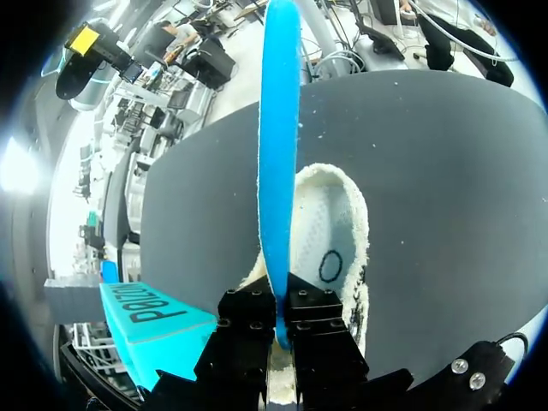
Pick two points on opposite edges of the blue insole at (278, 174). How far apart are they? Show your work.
Real size ≈ 1.3 cm
Edge pixels: (258, 173), (295, 175)
Size in the image = √((295 - 258)² + (175 - 173)²) = 37 px
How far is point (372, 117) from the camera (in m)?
0.170
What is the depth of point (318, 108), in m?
0.206
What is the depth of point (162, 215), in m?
0.370
